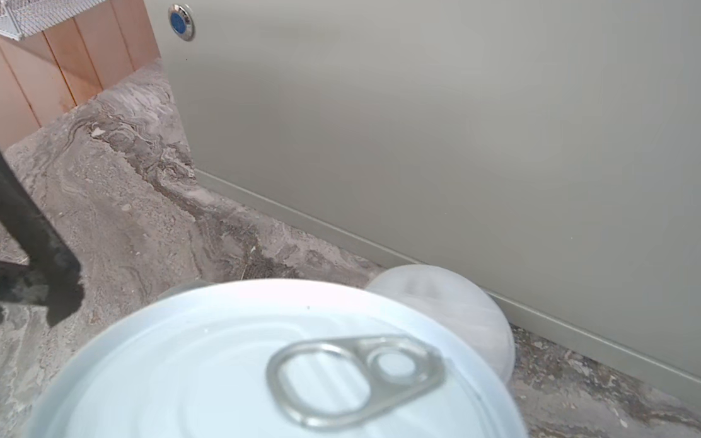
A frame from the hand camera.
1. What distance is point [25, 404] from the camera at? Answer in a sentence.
That's 277 mm.
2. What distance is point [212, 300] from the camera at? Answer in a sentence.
That's 95 mm.
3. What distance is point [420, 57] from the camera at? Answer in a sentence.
That's 232 mm.
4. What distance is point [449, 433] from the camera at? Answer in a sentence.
That's 68 mm.
